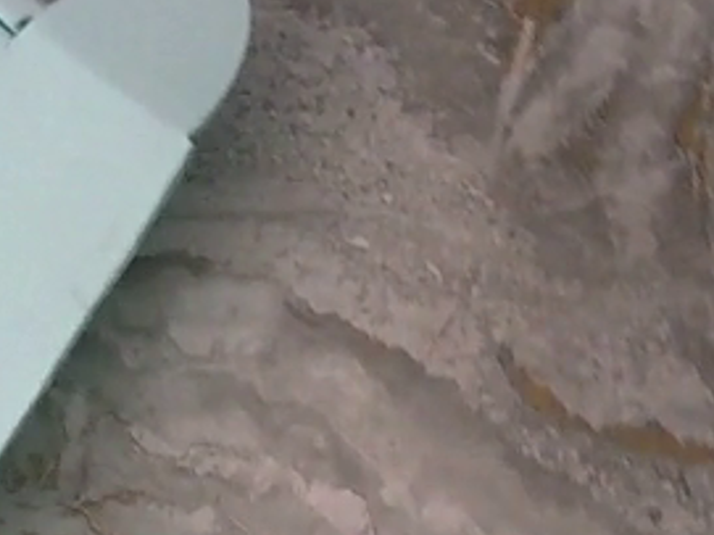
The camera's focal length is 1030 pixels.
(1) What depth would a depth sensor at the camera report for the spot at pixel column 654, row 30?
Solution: Depth: 17.0 cm.
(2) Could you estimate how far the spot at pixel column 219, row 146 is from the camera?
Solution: It's about 20.1 cm away.
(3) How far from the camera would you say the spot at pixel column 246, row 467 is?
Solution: I'd say 18.7 cm.
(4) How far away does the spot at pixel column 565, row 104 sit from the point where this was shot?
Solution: Estimated at 17.4 cm.
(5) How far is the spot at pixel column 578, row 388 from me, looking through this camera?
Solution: 16.5 cm or so.
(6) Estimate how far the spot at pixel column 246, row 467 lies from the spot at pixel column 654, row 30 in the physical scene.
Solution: My estimate is 10.3 cm.
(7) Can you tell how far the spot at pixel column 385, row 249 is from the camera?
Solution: Maybe 18.3 cm.
